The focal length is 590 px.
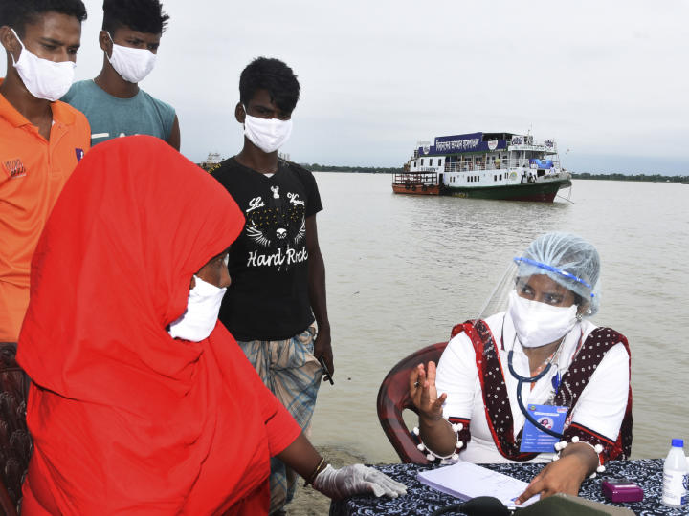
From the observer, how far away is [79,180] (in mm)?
1389

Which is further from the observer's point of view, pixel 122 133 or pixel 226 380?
pixel 122 133

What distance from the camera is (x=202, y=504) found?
156 cm

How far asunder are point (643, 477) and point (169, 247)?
59.5 inches

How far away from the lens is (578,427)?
1.98 m

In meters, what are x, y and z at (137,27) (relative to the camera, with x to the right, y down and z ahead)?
(-0.97, -1.09, 2.85)

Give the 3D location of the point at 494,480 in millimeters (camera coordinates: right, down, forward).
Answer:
(434, 645, 1683)

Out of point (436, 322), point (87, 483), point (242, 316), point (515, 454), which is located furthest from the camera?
point (436, 322)

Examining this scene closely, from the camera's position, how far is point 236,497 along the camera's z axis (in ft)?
5.54

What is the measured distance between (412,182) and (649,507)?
4723 centimetres

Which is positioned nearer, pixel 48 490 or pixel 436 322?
pixel 48 490

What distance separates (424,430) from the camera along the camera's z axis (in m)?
1.98

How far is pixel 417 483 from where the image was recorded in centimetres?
165

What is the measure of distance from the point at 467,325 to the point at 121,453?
1306 mm

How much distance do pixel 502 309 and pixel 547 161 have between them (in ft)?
130

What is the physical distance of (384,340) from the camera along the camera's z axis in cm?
740

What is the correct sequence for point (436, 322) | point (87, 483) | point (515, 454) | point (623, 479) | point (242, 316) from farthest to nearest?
point (436, 322) > point (242, 316) > point (515, 454) > point (623, 479) > point (87, 483)

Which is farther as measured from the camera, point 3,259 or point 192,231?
point 3,259

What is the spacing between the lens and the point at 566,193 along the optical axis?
213 feet

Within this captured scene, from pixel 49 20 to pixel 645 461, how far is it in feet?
8.55

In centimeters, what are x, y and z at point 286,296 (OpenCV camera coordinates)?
(-26, 17, 267)

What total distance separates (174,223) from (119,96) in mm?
1854

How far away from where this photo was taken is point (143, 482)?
4.60ft
